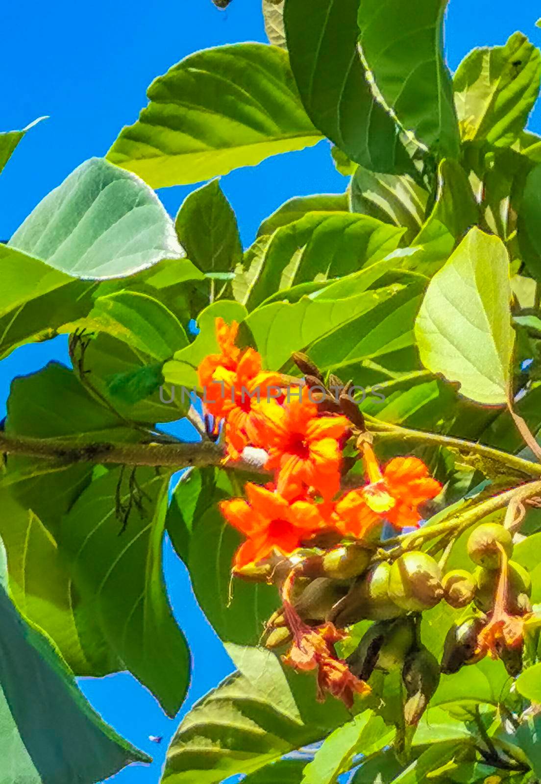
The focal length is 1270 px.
Q1. Which one is farther, camera-wise: the spot at (402,315) or the flower cluster at (302,485)? Answer in a sentence.
A1. As for the spot at (402,315) and the flower cluster at (302,485), the farther away is the spot at (402,315).

Q2. Give me the depth of the orange flower at (233,387). (in inches) Round it. Answer in a sentence.
A2. The depth of the orange flower at (233,387) is 16 inches.

Q3. Give me the range from the camera to the spot at (400,145). (in inches) Round it. Answer in a sentence.
A3. The spot at (400,145) appears at a camera distance of 22 inches.

Q4. Checking: how far is the spot at (190,110) from my camera right now? (in inches) Round it. Answer in a sentence.
A4. The camera depth at the spot at (190,110) is 24 inches.

